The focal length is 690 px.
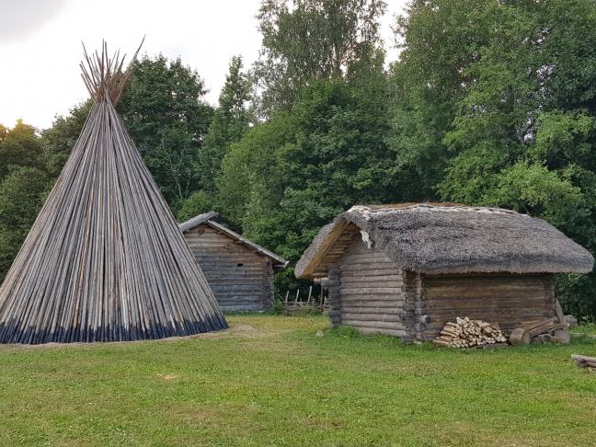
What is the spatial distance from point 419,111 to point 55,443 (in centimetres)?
2522

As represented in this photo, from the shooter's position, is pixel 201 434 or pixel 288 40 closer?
pixel 201 434

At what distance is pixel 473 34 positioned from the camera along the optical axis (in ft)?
93.3

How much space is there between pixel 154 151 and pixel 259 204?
35.1 feet

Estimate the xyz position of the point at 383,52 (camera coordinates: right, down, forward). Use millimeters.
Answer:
(4728, -9480, 38367)

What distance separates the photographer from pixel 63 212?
18633 millimetres

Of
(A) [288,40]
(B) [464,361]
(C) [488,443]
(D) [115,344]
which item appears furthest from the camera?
(A) [288,40]

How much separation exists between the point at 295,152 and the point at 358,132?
3.24m

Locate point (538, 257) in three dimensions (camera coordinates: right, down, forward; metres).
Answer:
(5.74, 0.80, 16.45)

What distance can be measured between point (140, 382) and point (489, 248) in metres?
8.81

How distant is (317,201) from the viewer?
34.3 metres

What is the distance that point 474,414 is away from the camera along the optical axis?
28.5ft

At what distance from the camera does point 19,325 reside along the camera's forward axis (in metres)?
17.5

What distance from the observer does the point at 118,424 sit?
822 centimetres

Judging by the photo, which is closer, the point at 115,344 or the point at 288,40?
the point at 115,344

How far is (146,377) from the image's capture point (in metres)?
11.8

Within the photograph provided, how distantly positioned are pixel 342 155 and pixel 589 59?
41.1 feet

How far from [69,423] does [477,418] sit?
4.93 metres

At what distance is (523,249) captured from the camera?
54.0 ft

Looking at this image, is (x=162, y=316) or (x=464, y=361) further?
(x=162, y=316)

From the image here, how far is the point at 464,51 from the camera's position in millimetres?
29127

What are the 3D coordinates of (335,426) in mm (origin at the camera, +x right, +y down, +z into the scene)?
(438, 2381, 8114)

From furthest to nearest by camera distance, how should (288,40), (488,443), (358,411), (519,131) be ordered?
(288,40) > (519,131) > (358,411) > (488,443)
